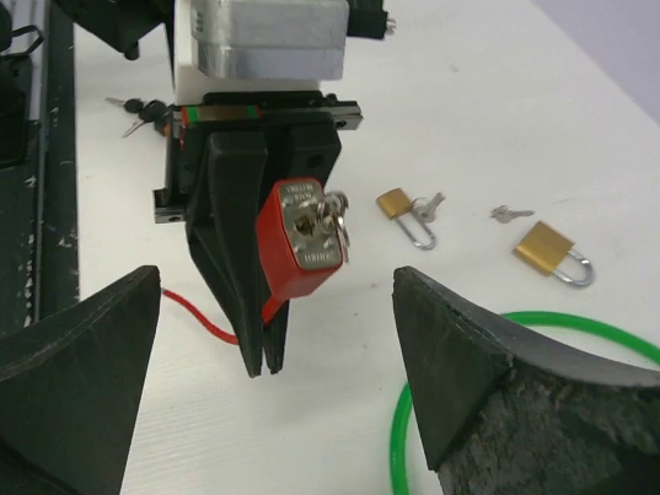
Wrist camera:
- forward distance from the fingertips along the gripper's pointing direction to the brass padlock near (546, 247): 19.7 centimetres.
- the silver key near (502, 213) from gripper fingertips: 42.6 centimetres.
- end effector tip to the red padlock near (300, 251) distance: 1.2 centimetres.
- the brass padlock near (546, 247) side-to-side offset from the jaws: 26.1 centimetres right.
